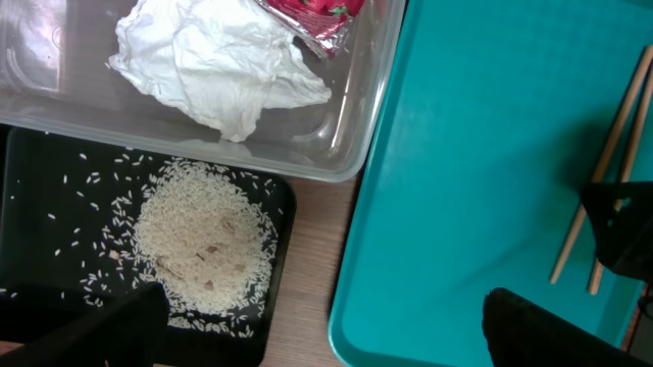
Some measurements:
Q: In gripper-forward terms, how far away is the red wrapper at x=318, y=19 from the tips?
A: 215 mm
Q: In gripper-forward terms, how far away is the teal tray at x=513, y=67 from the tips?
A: 250 mm
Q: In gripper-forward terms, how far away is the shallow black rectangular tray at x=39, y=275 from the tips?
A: 167 mm
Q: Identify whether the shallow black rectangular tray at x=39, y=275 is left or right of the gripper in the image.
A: left
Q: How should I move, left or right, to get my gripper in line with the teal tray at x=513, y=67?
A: right
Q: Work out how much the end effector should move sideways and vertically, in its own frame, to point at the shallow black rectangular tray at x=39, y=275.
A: 271 mm left; 140 mm down
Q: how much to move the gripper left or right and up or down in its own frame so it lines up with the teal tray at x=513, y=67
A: 172 mm right; 36 mm up
